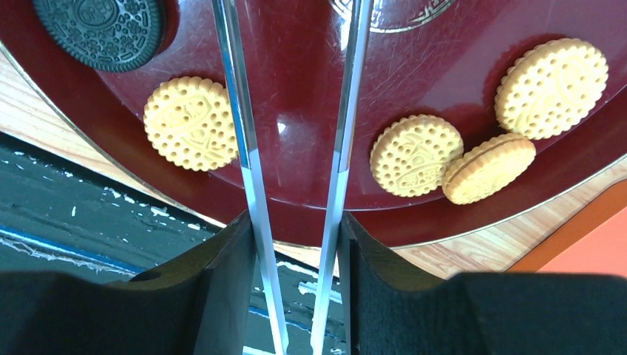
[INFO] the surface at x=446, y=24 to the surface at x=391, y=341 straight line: 5 inches
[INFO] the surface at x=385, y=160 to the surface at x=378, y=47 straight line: 2 inches
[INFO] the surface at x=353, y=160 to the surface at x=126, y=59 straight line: 5 inches
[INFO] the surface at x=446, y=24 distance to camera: 5 inches
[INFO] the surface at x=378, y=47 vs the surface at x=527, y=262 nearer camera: The surface at x=378, y=47
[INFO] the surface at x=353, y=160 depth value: 7 inches
